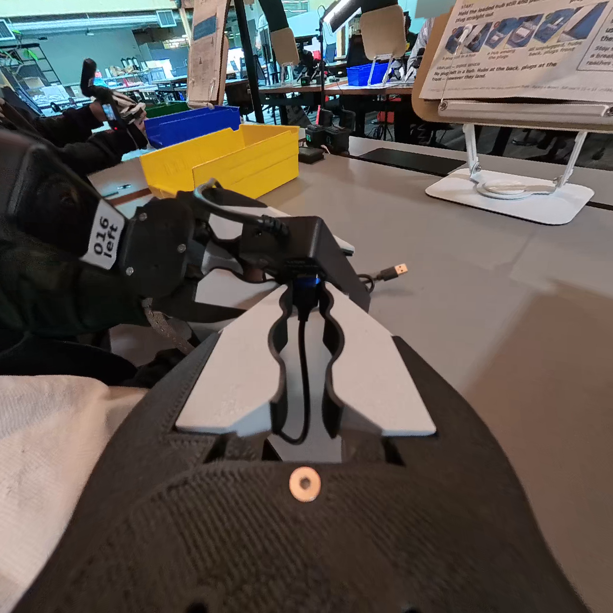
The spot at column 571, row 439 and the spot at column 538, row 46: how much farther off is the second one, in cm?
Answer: 12.0 cm
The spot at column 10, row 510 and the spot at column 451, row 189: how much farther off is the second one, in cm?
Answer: 34.6 cm
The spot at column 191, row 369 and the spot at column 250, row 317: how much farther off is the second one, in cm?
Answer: 2.3 cm
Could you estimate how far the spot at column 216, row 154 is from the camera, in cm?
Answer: 65.2 cm
